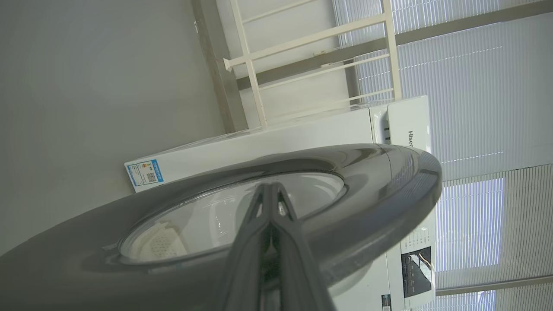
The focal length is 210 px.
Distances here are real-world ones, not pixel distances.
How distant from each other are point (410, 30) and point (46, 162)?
4.555 feet

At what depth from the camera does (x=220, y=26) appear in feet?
3.53

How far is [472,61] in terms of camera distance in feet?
3.17

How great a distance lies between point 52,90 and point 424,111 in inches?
30.73

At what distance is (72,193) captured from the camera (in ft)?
1.47

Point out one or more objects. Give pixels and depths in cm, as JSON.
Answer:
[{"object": "white railing", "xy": [302, 65], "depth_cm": 106.0}]

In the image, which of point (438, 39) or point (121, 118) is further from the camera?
point (438, 39)

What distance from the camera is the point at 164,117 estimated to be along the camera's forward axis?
0.73 m

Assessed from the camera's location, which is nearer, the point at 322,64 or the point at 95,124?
the point at 95,124

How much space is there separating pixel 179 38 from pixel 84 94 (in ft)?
1.64

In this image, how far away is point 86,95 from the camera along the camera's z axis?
0.51 m

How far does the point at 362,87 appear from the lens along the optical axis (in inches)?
41.54

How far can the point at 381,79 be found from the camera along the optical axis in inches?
40.50

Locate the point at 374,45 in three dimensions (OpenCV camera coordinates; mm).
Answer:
(471, -507, 975)

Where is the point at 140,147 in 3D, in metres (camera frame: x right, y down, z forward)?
(-0.406, -0.015, 0.629)

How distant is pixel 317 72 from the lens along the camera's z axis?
3.491 feet

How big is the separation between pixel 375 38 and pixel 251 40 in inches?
23.63
